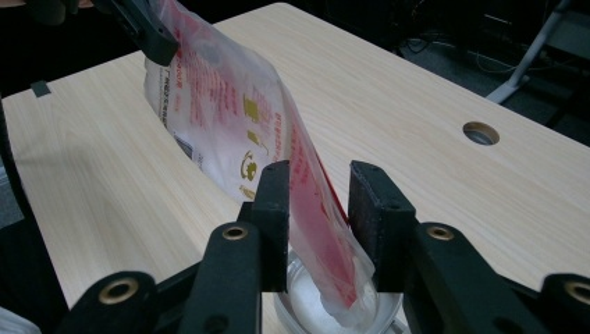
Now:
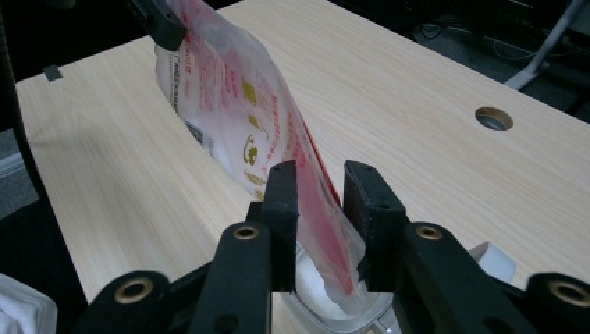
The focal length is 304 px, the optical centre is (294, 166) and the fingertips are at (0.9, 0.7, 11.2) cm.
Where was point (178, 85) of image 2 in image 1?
[168, 99]
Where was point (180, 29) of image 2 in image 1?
[172, 44]
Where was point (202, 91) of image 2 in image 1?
[193, 106]
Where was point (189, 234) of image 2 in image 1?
[183, 253]
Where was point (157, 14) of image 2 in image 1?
[149, 29]
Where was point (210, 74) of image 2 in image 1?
[205, 90]
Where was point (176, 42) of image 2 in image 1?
[167, 57]
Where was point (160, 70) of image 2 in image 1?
[150, 84]
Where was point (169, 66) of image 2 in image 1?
[159, 80]
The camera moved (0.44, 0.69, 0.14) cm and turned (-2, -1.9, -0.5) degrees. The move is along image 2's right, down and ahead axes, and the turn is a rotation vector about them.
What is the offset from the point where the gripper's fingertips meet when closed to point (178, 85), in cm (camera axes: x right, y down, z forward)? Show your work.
Same point in image 1: (168, 99)
Lens distortion: small
With the camera's turn undone = (168, 99) rotated by (2, 1.9, 0.5) degrees = (179, 88)
Disparity in y = 88 − 85 = 3 px, too small to triangulate
Depth by eye ≈ 20.4 cm
Right of the camera = (x − centre x) × depth / focal length = (178 − 294) × 20.4 / 304 = -7.8 cm
Down from the camera = (y − centre y) × depth / focal length = (85 − 166) × 20.4 / 304 = -5.4 cm
From the fingertips = (right, down, depth) − fingertips = (-7.8, -5.4, 20.4) − (0.9, 0.7, 11.2) = (-8.7, -6.1, 9.2) cm
Between the fingers? no
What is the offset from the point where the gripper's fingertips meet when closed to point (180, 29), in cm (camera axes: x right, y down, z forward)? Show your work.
Same point in image 1: (172, 44)
Lens distortion: small
With the camera's turn undone = (172, 44) rotated by (2, 1.9, 0.5) degrees = (183, 32)
Disparity in x = 183 − 180 = 3 px, too small to triangulate
Depth by eye ≈ 18.0 cm
Right of the camera = (x − centre x) × depth / focal length = (180 − 294) × 18.0 / 304 = -6.8 cm
Down from the camera = (y − centre y) × depth / focal length = (29 − 166) × 18.0 / 304 = -8.1 cm
From the fingertips = (right, down, depth) − fingertips = (-6.8, -8.1, 18.0) − (0.9, 0.7, 11.2) = (-7.7, -8.8, 6.8) cm
Between the fingers? no
